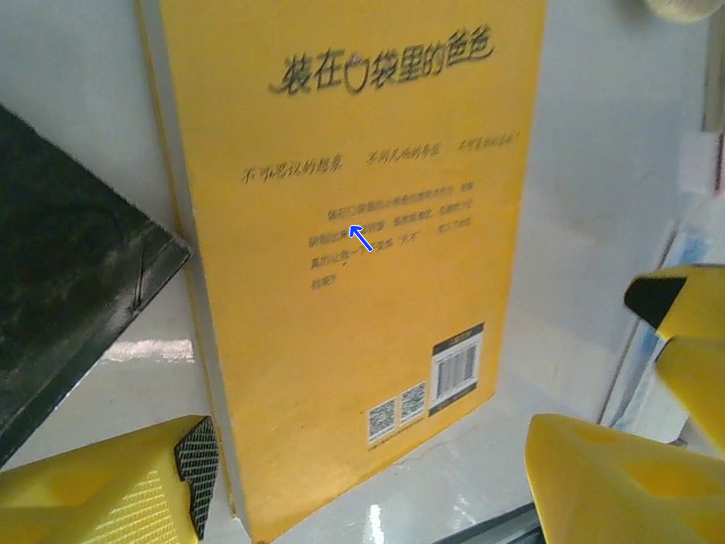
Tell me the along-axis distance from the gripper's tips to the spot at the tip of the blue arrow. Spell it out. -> seven centimetres
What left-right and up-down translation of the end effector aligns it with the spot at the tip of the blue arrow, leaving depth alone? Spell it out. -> one centimetre to the left and two centimetres up
